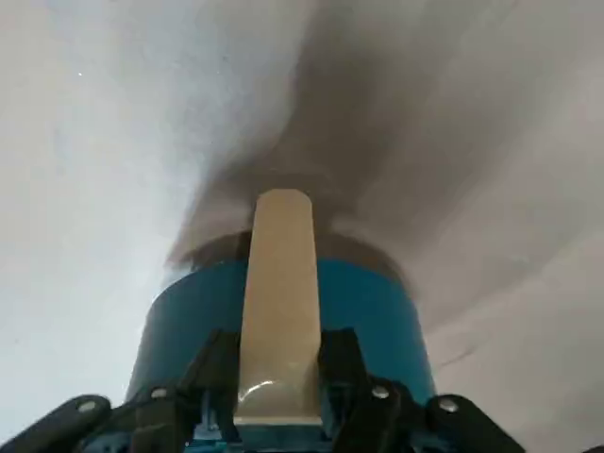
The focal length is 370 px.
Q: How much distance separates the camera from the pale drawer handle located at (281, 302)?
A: Approximately 5.5 inches
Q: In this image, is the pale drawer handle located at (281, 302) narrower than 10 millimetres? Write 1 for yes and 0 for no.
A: 0
